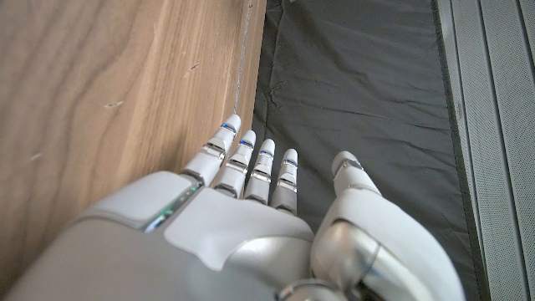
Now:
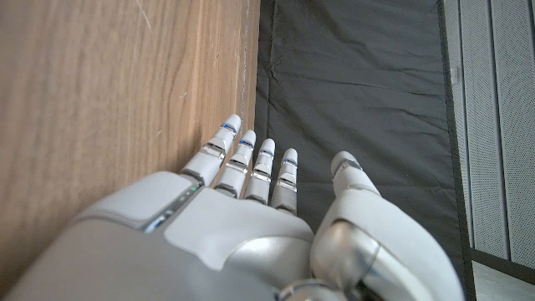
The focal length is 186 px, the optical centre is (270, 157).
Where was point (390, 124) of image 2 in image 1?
[394, 157]
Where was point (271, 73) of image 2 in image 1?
[270, 98]
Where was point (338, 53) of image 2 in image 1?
[339, 82]
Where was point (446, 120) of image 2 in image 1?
[454, 156]
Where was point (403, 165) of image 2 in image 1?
[409, 202]
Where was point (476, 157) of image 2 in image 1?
[485, 196]
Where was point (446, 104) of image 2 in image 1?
[452, 138]
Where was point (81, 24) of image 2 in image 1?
out of view
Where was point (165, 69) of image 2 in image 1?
[70, 62]
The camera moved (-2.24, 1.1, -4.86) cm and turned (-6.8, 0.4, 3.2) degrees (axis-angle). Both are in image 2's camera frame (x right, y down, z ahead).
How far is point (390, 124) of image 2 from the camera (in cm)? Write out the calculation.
Match in image 1: (394, 157)
Lens distortion: small
With the camera's turn undone = (394, 157) rotated by (6.8, -0.4, -3.2) degrees = (392, 128)
Shift in y = 128 - 124 = 4 px, too small to triangulate
Depth by eye ~ 75.3 cm
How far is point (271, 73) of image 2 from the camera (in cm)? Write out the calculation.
Match in image 1: (270, 98)
Lens distortion: small, but non-square pixels can throw off triangulation
Depth by eye ~ 73.3 cm
